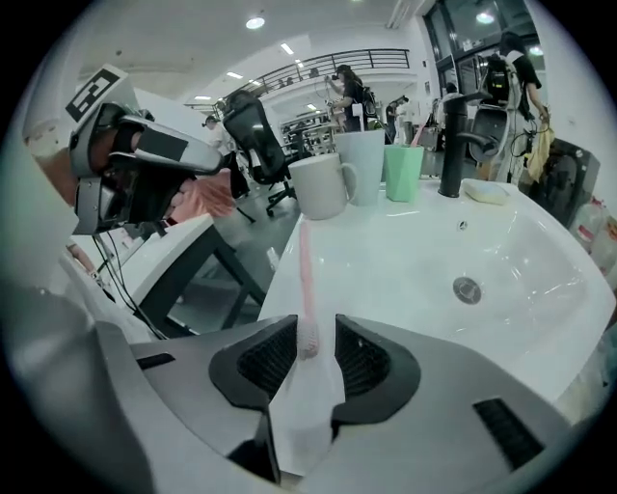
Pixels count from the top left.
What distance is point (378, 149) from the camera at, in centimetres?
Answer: ~19 centimetres
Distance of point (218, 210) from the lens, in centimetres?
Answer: ~101 centimetres
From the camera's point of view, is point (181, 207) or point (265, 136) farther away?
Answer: Point (265, 136)
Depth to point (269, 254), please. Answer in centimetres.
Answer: ~100 centimetres
